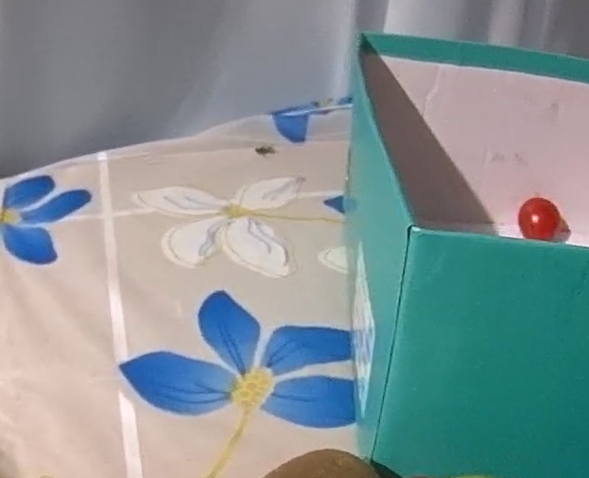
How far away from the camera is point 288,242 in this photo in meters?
0.375

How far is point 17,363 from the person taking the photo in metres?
0.283

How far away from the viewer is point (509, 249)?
0.173m

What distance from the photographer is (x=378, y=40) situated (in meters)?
0.347

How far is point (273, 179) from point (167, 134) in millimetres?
112

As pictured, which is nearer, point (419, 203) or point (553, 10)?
point (419, 203)

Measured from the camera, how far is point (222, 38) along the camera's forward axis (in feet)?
1.619

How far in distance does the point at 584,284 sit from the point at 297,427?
0.130 metres

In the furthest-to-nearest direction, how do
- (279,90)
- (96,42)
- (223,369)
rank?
(279,90), (96,42), (223,369)

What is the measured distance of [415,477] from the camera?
22.0 cm

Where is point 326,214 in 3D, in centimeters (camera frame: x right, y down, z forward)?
(1.9, -1.4, 40.3)

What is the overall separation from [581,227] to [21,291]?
32.6cm

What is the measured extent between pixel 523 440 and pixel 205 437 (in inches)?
4.69

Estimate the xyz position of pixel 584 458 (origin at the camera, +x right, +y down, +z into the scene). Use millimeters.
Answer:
(102, 70, 212)

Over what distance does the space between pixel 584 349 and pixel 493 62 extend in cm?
20.9

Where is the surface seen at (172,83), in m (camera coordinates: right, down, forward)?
(-0.085, -0.115, 0.486)

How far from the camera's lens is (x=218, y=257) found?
35.9 cm

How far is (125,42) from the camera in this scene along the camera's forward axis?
449 mm

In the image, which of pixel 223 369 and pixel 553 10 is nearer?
pixel 223 369

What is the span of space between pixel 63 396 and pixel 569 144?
0.992ft

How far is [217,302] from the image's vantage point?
1.067ft

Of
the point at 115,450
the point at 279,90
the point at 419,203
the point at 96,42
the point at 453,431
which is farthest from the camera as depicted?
the point at 279,90

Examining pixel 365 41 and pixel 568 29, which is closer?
pixel 365 41
